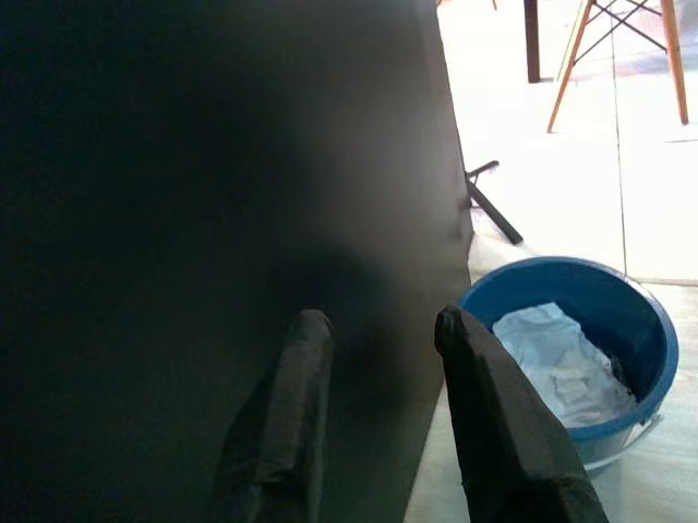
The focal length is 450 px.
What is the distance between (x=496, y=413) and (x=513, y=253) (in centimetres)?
105.0

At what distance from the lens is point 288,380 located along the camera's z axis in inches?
2.94

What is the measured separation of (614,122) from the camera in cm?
127.0

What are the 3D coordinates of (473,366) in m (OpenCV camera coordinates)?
(0.022, 0.020, 0.080)

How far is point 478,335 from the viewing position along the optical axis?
0.289ft

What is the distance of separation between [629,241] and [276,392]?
3.609ft

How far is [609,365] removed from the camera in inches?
26.85

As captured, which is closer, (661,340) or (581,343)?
(661,340)

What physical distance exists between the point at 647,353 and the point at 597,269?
141 mm

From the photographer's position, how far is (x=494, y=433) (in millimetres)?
69

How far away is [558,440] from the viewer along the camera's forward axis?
0.064m

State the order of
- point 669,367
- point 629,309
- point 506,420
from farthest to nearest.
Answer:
point 629,309 → point 669,367 → point 506,420

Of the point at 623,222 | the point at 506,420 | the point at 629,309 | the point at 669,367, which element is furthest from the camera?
the point at 623,222

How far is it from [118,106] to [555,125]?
4.524 ft

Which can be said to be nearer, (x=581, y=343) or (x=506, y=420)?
(x=506, y=420)

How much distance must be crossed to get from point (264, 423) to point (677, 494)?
2.679ft

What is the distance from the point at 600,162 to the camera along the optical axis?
1175mm

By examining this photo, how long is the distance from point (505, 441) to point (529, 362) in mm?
720

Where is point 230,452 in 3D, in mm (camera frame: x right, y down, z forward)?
(-18, 29, 66)

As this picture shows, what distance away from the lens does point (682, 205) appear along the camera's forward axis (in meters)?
0.997

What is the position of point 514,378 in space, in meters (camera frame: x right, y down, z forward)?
(0.027, 0.020, 0.074)

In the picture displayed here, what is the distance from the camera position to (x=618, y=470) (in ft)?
2.251

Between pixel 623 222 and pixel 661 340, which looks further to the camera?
pixel 623 222
